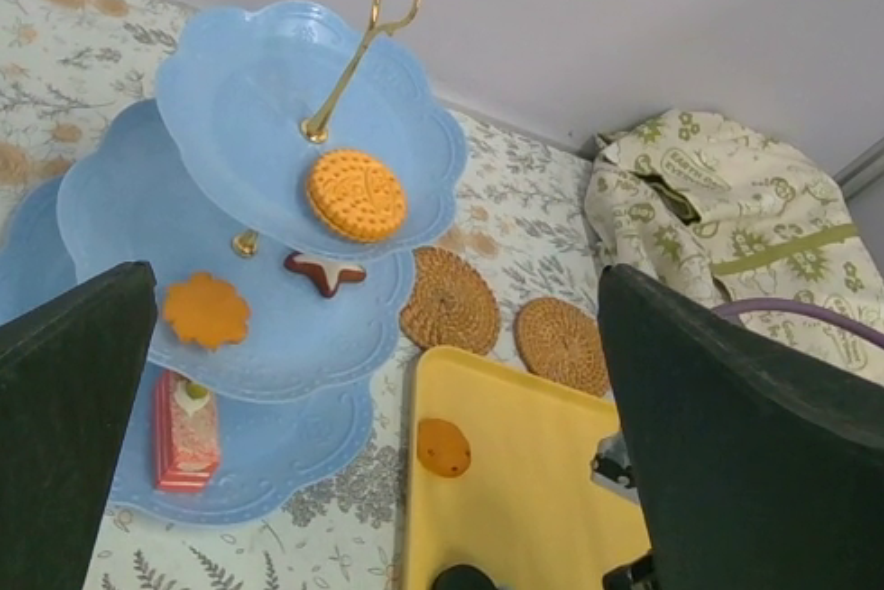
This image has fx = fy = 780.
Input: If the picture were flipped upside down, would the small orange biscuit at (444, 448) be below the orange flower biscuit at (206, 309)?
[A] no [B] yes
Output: A
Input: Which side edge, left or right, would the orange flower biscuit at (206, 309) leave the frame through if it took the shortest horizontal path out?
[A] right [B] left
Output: B
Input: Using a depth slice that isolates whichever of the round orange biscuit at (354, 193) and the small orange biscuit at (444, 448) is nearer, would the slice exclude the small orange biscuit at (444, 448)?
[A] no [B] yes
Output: B
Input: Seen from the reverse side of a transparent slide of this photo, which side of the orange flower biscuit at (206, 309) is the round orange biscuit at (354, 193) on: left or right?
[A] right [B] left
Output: B
